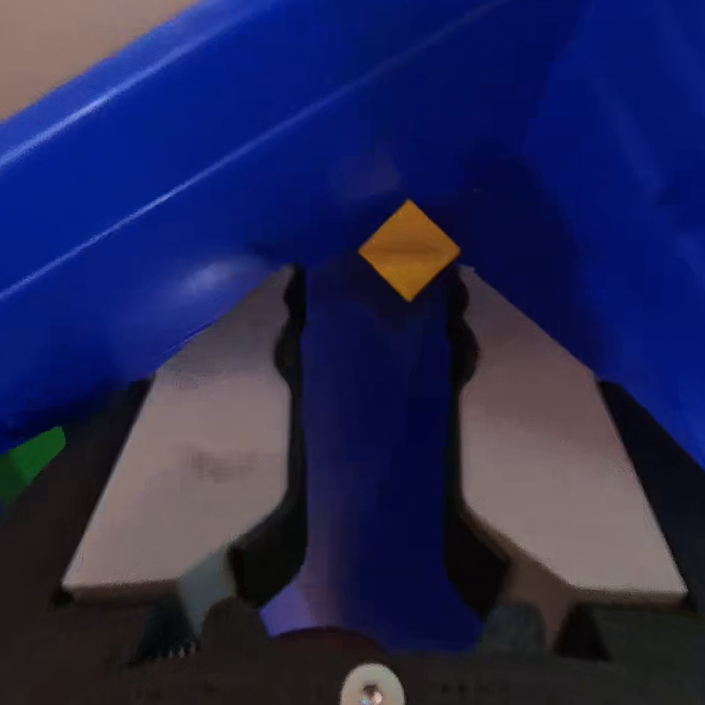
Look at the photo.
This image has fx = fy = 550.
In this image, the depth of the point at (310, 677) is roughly 5 centimeters.
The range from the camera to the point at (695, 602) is 6 centimeters.
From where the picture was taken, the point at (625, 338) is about 15 centimeters away.
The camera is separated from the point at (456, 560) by 8 centimeters.
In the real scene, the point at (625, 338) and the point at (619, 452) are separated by 9 centimeters, point to point.
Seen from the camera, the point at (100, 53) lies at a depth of 18 centimeters.
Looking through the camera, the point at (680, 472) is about 8 centimeters away.
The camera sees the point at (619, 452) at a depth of 8 centimeters.
